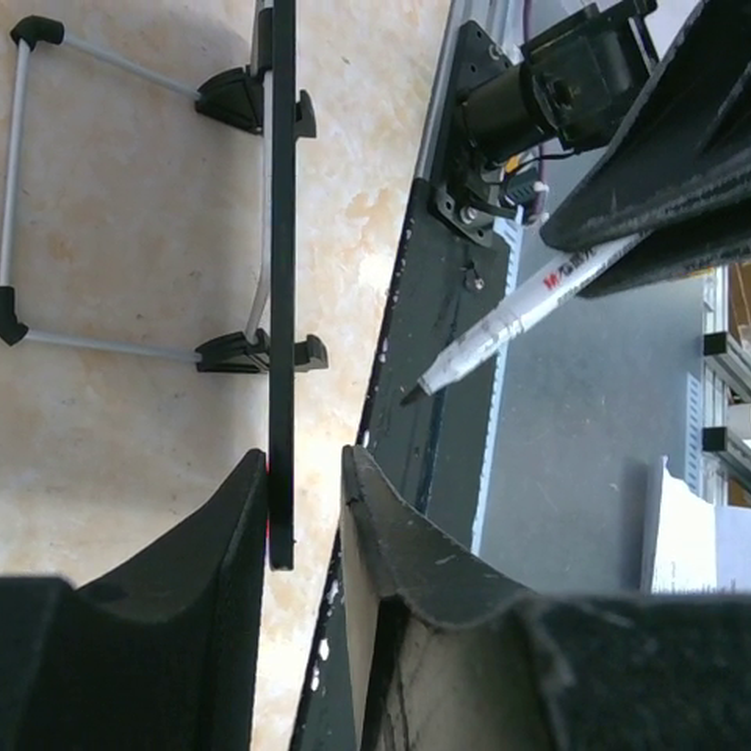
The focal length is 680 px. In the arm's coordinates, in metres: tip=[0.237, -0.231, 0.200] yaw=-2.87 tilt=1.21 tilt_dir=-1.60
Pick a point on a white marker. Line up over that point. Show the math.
White marker: at (540, 296)
Where the gripper would land: (41, 498)
Error right in the image ≈ 0.053 m
Error up in the image ≈ 0.043 m
Image right, in the arm's axes = (cos(yaw), sin(yaw)) = (cos(-2.87), sin(-2.87)) = (-0.963, -0.268)
Image up, in the arm's axes = (-sin(yaw), cos(yaw)) = (0.268, -0.963)
Move = error right × image right + error up × image up = 0.053 × (-0.963, -0.268) + 0.043 × (0.268, -0.963) = (-0.040, -0.056) m
Goal = tip + move = (0.237, -0.231) + (-0.040, -0.056) = (0.197, -0.287) m
Distance to move = √((-0.040)² + (-0.056)²) = 0.069 m
Lined up to begin with (within 0.02 m)? 0.069 ≥ 0.02, so no
